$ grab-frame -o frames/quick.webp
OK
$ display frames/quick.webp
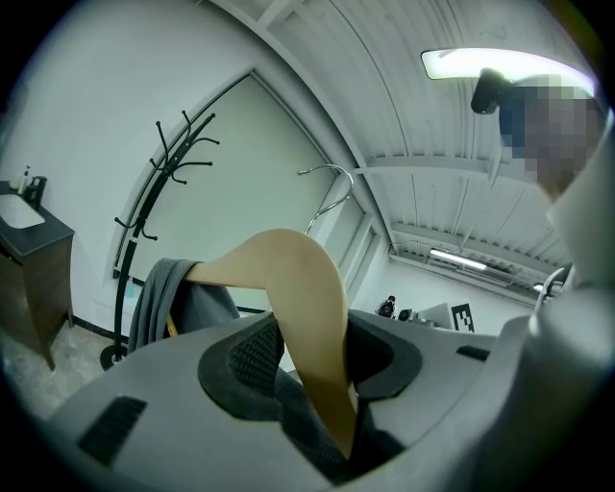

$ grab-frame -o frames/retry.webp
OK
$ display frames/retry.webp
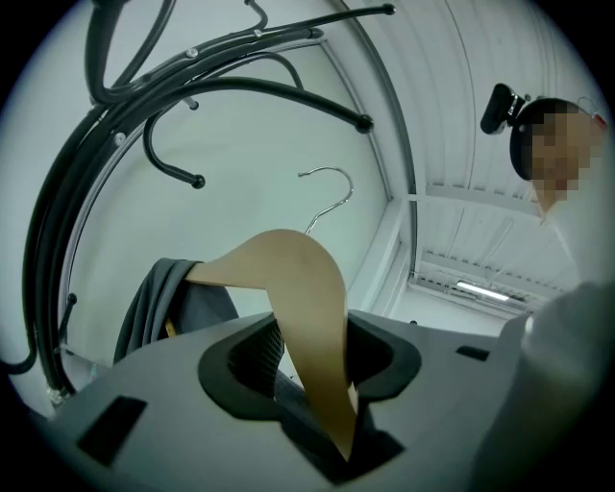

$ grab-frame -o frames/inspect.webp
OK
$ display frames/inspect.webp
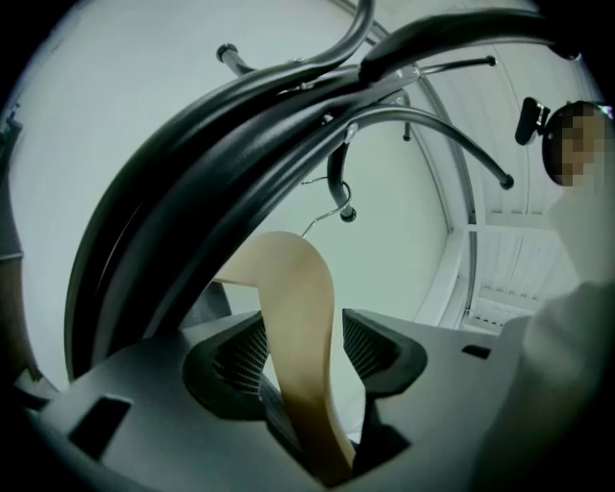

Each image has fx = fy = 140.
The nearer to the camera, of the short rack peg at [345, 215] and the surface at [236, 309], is the short rack peg at [345, 215].
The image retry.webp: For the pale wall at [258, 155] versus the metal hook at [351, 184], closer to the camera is the pale wall.
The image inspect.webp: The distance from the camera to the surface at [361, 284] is 63 cm.
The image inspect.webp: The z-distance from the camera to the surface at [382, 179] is 64 cm.
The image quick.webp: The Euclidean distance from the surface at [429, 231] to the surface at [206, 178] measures 353 cm.
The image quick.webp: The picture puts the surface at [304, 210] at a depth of 167 cm.
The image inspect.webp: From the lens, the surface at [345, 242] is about 57 cm away.
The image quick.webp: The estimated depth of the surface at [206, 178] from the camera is 93 cm.
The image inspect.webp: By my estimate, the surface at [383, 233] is 67 cm from the camera.
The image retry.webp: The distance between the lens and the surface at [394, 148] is 99 cm.
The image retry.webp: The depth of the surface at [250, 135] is 44 cm.
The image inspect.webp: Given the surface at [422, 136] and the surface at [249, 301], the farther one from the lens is the surface at [422, 136].
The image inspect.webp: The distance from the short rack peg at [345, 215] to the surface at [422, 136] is 128 cm.
